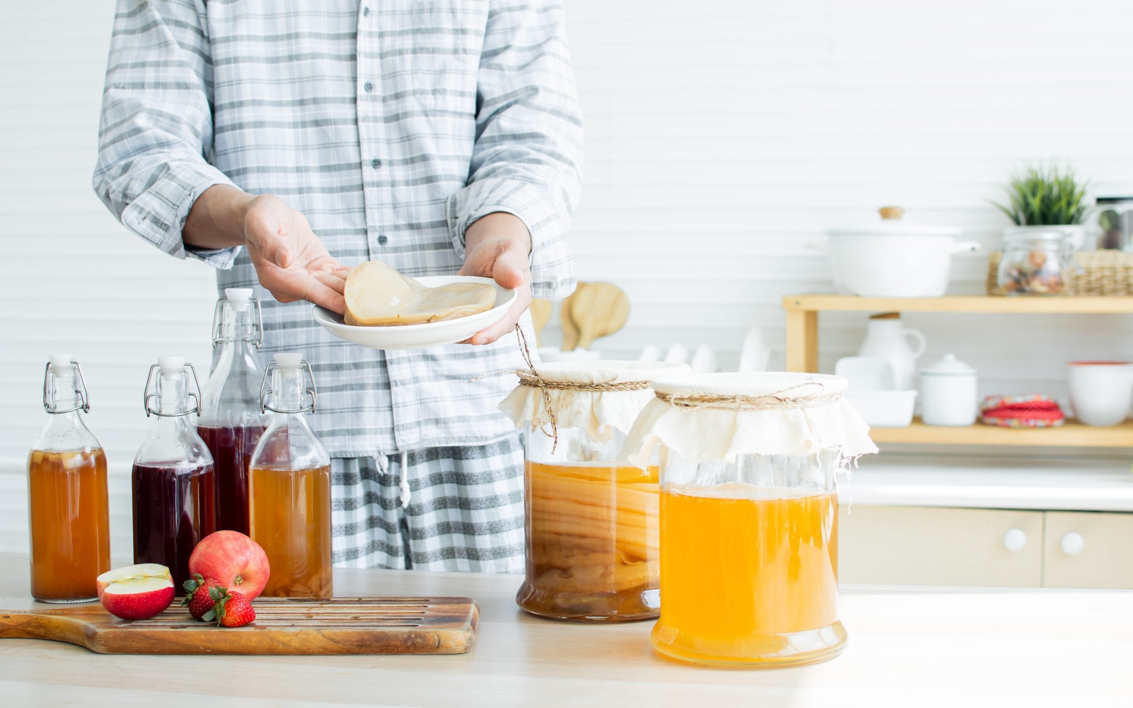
**Question:** Compute the depth of the glass jar with cloth cover at pixel <748, 513> in camera coordinates.
A: 2 feet B: 4 feet
**Answer:** B

**Question:** Which is closer to the camera if you compare the white ceramic plate and the cloth jar cover at pixel <747, 418>?
A: the white ceramic plate B: the cloth jar cover
**Answer:** B

**Question:** i need the depth for the twine tied around jar at pixel <753, 401>
A: 2 feet B: 1 foot C: 4 feet
**Answer:** C

**Question:** how far away is pixel <143, 130> from the camera in this shot
A: 20 feet B: 14 feet C: 6 feet D: 9 feet
**Answer:** C

**Question:** Guess how far pixel <80, 521> is from the lens.
A: 9 feet B: 5 feet
**Answer:** B

**Question:** What's the camera depth reading for pixel <274, 592>?
A: 5 feet B: 3 feet
**Answer:** A

**Question:** From the camera, how far is pixel <574, 493>?
A: 5 feet B: 3 feet
**Answer:** A

